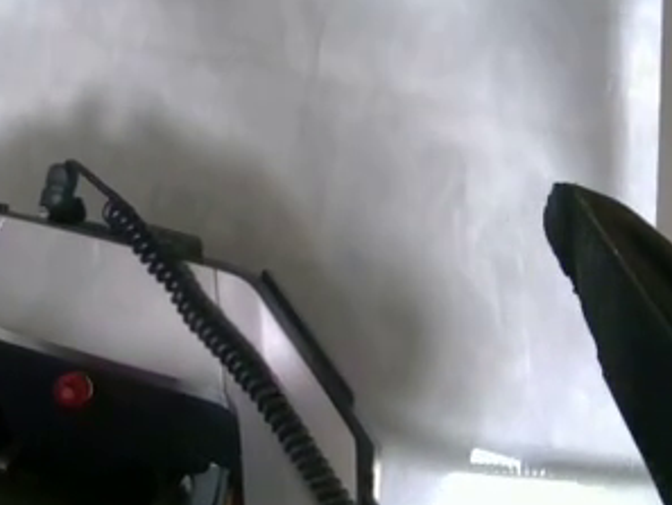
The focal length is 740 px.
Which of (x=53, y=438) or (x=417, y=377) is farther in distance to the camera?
(x=417, y=377)

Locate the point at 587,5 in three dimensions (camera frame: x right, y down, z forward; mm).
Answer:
(247, -248, 778)

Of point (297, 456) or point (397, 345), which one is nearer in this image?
point (297, 456)

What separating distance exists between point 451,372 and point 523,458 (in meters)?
0.11

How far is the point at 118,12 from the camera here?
805mm

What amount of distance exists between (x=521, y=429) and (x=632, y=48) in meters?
0.40

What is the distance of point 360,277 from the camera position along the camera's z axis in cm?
80.1

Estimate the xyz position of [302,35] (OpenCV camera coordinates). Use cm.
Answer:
(-3.8, -23.5, 79.6)

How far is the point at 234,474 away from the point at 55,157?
1.467 feet

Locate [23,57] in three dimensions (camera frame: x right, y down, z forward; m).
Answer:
(-0.364, -0.228, 0.813)

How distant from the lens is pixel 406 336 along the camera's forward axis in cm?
80.0

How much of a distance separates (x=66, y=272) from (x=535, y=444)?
505 mm

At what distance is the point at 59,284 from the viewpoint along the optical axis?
0.55 m

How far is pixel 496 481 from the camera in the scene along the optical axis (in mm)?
801

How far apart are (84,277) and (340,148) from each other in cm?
34.2

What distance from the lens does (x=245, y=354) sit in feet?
1.78

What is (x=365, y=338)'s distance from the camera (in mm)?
804

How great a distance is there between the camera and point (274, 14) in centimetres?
79.6

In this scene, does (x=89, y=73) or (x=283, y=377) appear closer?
(x=283, y=377)

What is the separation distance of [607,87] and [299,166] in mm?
315

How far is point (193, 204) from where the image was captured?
809mm
